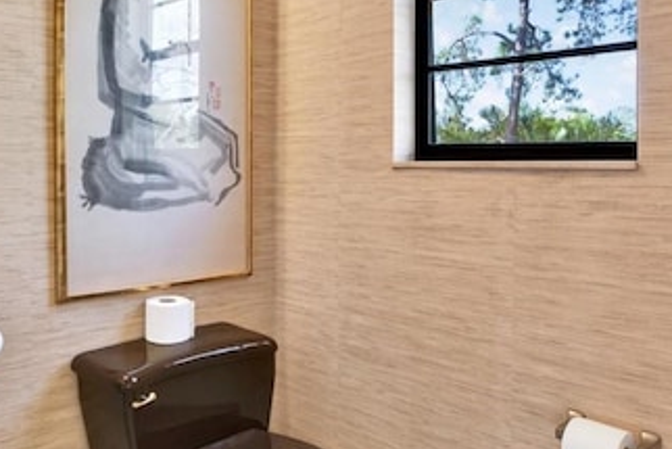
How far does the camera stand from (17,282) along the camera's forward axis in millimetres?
1543

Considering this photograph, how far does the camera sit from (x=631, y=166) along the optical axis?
1423 mm

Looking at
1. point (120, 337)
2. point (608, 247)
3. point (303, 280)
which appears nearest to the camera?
point (608, 247)

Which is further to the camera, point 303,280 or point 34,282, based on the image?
point 303,280

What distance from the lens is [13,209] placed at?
1.52 m

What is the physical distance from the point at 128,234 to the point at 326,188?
0.64 m

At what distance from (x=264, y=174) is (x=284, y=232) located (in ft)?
0.70

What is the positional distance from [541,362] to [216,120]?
1125mm

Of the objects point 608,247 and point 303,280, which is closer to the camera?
point 608,247

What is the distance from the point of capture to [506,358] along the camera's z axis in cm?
165

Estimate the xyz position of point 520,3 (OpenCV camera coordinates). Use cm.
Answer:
(48, -60, 171)

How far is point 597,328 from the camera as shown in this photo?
151 cm

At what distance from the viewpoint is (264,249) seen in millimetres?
2148

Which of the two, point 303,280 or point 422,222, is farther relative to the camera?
point 303,280

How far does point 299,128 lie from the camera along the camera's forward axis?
207 cm

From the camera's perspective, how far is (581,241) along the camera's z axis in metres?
1.51

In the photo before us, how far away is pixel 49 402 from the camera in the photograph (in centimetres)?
163

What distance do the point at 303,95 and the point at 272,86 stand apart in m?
0.14

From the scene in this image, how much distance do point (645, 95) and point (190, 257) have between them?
4.16ft

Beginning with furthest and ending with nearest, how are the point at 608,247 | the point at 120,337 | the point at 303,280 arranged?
the point at 303,280 > the point at 120,337 > the point at 608,247

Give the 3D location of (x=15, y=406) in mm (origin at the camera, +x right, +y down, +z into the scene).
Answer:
(-836, 472, 1565)

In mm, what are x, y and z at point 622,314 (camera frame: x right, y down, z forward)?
(595, 181, 1471)

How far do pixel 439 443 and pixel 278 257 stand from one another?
0.76 meters
